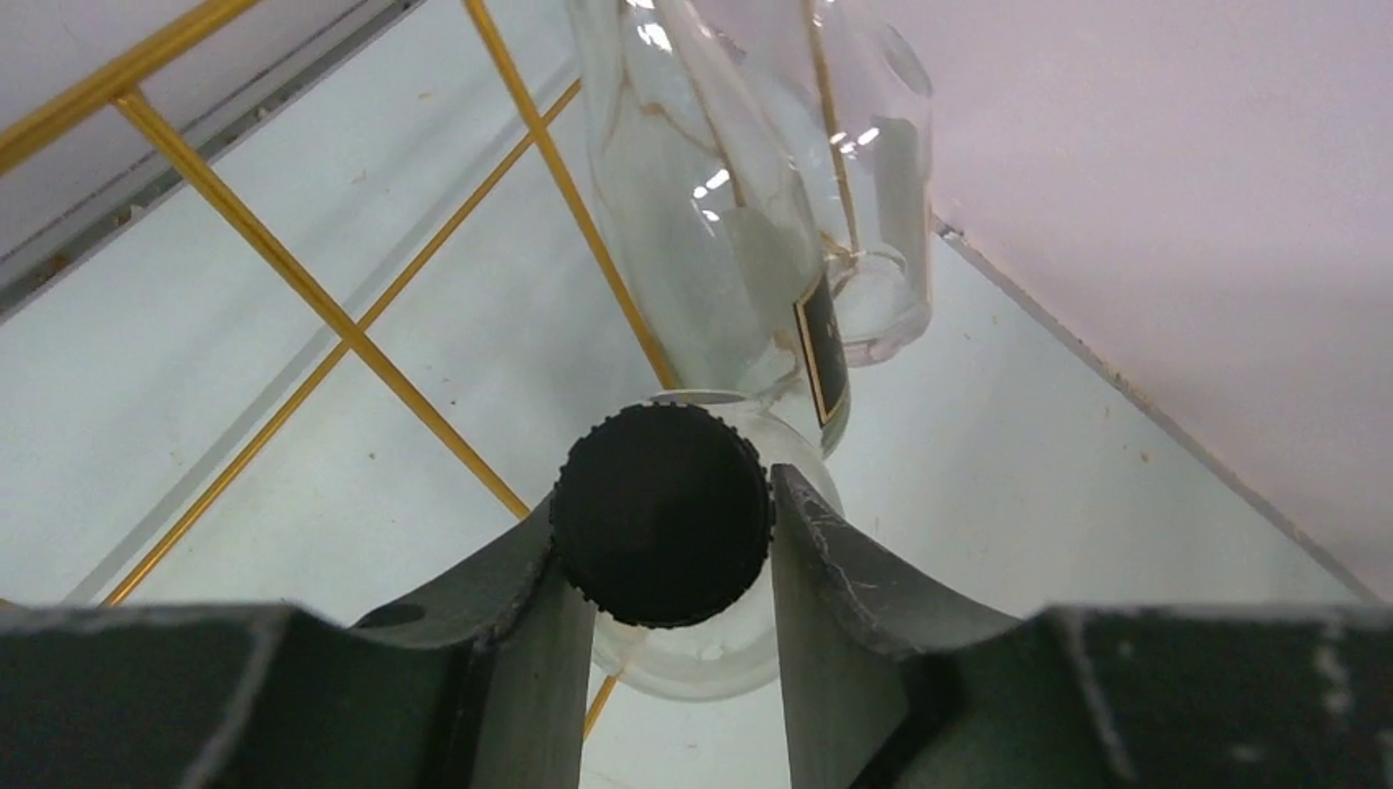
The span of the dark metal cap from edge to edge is 0.030 m.
